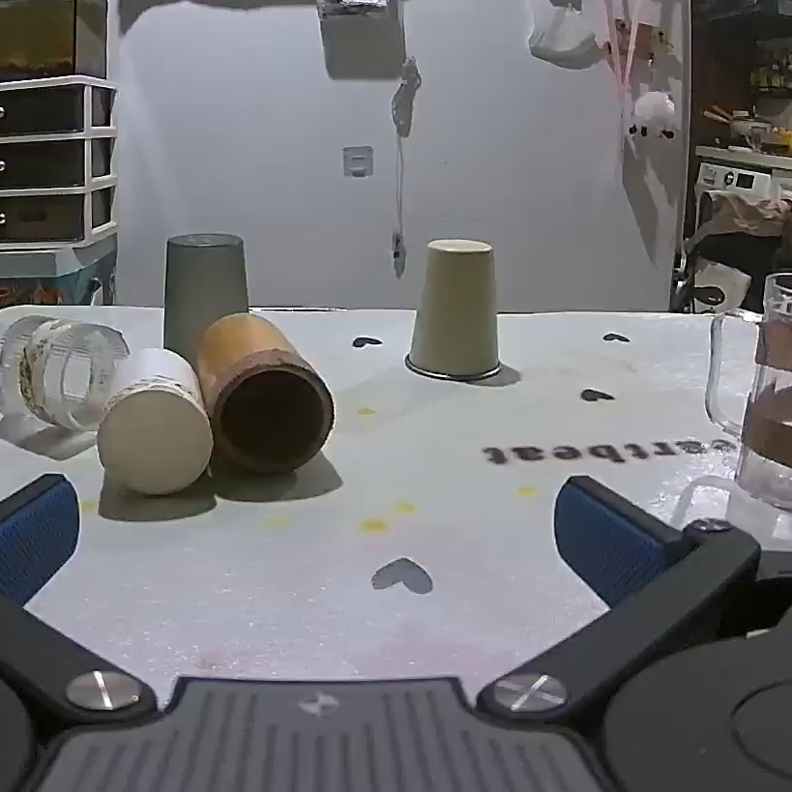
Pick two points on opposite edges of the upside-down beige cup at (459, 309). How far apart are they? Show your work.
True span ≈ 6.5 cm
Endpoints: (419, 304), (496, 315)
Apparent span = √((496 - 419)² + (315 - 304)²) = 78 px
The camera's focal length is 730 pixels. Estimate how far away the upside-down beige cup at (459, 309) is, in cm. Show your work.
Depth = focal length · true span / apparent span = 730 · 6.5 / 78 = 60.8 cm
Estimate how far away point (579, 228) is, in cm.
133.6
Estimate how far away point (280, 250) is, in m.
1.372
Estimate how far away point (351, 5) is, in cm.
121.7
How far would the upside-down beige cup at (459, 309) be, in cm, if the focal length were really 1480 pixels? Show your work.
Depth = focal length · true span / apparent span = 1480 · 6.5 / 78 = 123.3 cm
